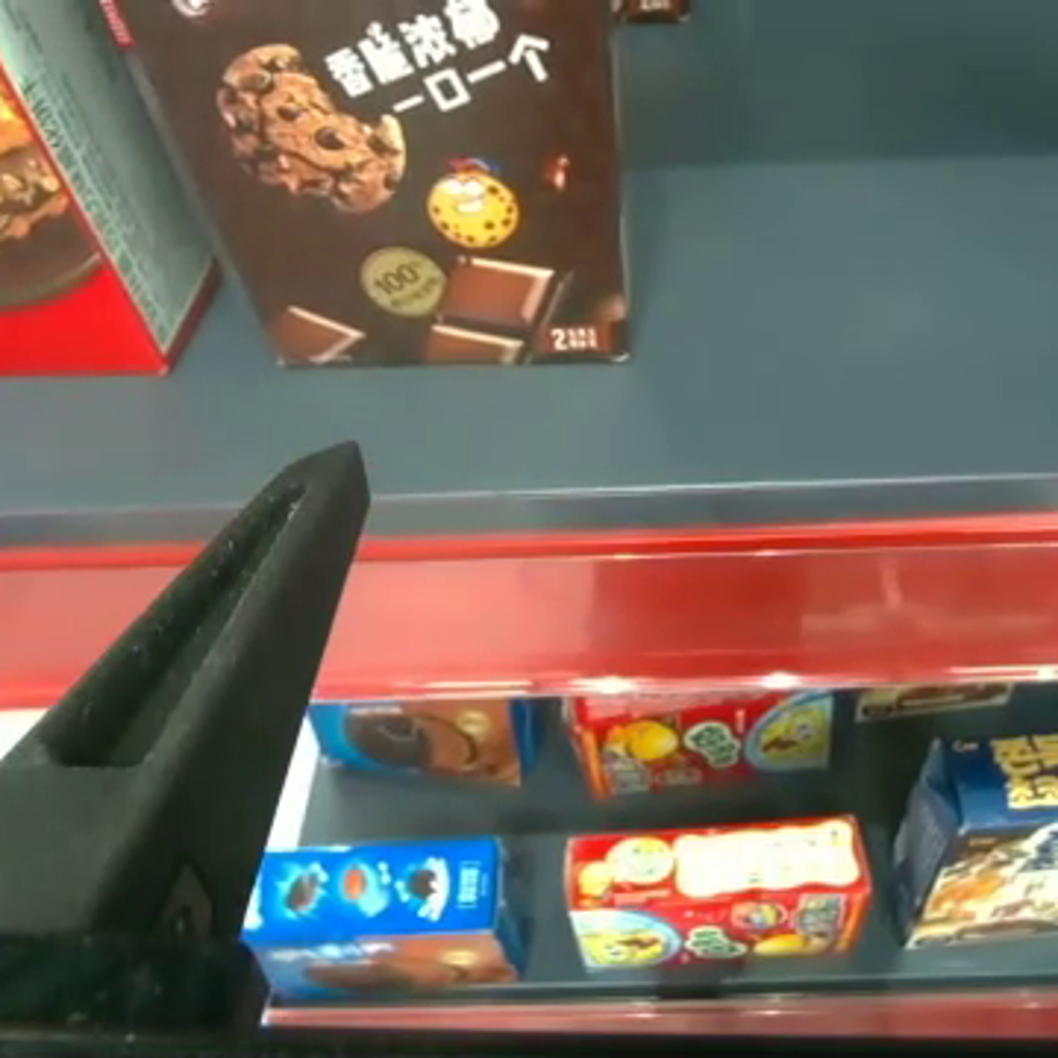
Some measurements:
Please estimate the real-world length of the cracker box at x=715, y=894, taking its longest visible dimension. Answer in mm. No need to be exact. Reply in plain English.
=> I'd guess 142 mm.
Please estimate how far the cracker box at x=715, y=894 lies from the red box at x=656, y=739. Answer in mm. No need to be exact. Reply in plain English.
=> They're about 99 mm apart.
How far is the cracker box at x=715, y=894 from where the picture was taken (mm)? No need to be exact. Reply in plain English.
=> I'd estimate 445 mm.
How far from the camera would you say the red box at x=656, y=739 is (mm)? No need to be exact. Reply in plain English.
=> Roughly 522 mm from the viewpoint.
